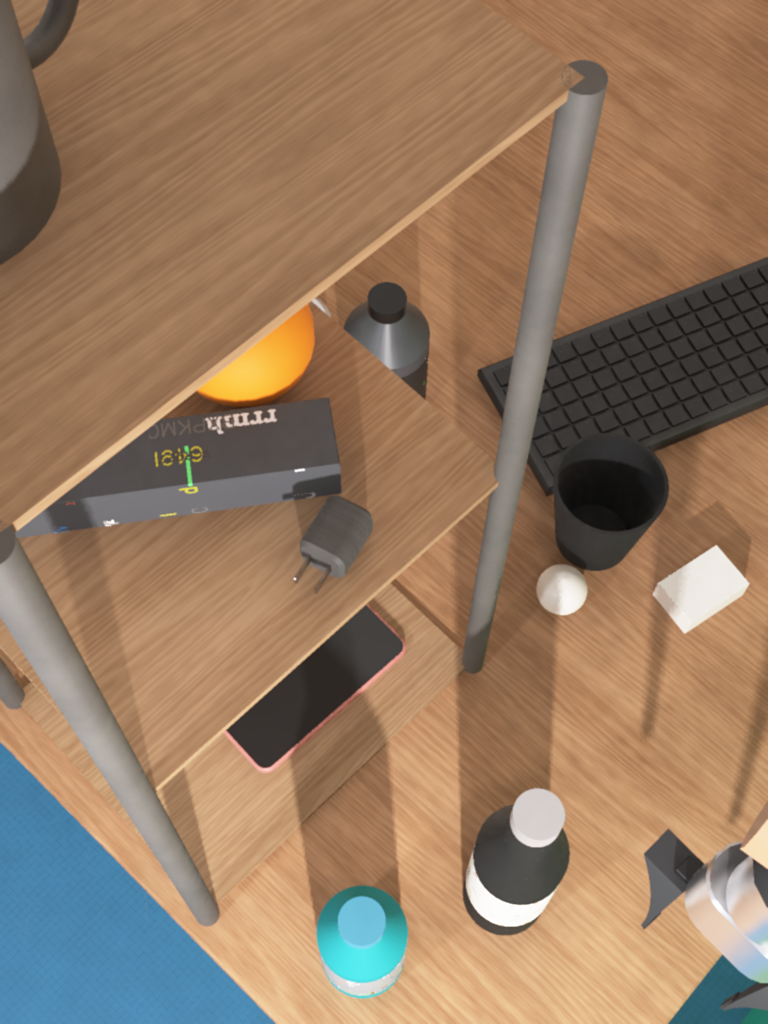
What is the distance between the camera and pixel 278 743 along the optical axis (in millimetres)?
1018

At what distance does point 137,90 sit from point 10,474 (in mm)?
163

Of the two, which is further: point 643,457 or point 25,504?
point 643,457

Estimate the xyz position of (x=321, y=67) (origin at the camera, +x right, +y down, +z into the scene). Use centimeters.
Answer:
(-2.3, -16.5, 50.4)

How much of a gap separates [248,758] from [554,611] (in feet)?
0.861

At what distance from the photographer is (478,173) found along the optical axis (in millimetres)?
1283

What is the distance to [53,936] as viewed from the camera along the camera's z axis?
6.121 ft

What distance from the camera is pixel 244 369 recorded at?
29.21 inches

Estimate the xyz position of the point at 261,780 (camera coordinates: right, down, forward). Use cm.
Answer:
(-9.2, 20.1, 101.4)

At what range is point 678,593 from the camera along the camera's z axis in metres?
1.065

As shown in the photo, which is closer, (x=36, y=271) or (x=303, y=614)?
(x=36, y=271)

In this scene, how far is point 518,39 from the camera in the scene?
511 mm

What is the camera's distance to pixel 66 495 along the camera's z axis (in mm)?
732

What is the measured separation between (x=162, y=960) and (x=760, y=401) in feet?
3.847

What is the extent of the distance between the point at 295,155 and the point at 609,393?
2.319 ft

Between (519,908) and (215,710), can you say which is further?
(519,908)

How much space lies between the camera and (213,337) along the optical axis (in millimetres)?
450
